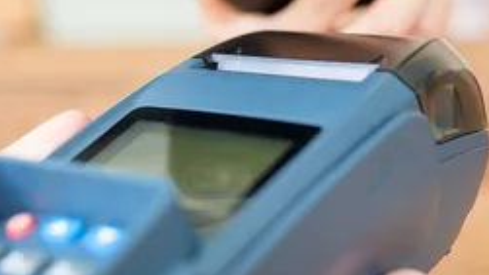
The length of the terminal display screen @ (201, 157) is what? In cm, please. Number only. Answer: 6.0
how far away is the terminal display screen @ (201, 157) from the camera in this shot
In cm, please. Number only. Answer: 46.5
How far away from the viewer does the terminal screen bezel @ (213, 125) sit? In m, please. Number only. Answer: 0.476
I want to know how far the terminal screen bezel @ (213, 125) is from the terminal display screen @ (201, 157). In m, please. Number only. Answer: 0.014
